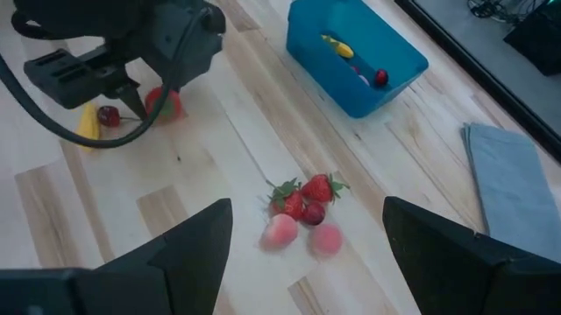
| side offset from the fingertips to the red strawberry at column 320, row 189 | Right: 3.2 centimeters |
| lens-to-red strawberry at column 320, row 189 distance | 31.1 centimeters |
| TCP vertical move in camera frame for the round pink fruit at column 326, row 234 | Down |
| lateral move to align with the round pink fruit at column 326, row 234 | Right: 3.6 centimeters |
| end effector to the round pink fruit at column 326, row 234 axial | 15.1 centimeters |
